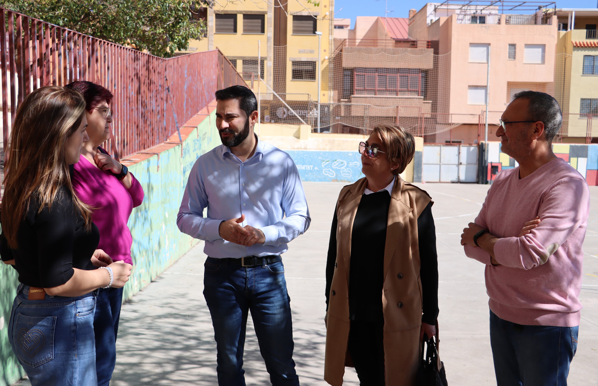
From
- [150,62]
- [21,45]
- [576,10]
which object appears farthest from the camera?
[576,10]

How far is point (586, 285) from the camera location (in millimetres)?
6676

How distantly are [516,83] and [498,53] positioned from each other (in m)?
2.61

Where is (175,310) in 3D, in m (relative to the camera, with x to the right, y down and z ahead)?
(-1.31, 1.25, 5.24)

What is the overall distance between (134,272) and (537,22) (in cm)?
4089

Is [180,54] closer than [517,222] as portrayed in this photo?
No

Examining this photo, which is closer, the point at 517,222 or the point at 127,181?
the point at 517,222

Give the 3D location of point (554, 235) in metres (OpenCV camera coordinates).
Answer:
(1.11, 0.18, 2.14)

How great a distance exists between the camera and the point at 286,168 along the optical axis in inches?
118

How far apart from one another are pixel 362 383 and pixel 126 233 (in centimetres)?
155

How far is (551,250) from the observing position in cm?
217

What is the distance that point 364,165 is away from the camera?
9.07ft

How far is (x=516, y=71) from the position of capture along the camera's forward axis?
120 ft

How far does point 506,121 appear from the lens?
7.87 ft

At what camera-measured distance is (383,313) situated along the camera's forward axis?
256 cm

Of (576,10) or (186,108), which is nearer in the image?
(186,108)

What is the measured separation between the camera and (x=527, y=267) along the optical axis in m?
2.18

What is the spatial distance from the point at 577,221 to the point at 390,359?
111 cm

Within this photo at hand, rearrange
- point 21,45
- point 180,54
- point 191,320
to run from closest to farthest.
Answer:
point 21,45, point 191,320, point 180,54

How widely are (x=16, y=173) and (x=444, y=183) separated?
2556 cm

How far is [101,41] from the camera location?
525 centimetres

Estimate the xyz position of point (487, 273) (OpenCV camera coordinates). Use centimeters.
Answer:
(99, 42, 260)

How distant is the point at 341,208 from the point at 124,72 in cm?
407
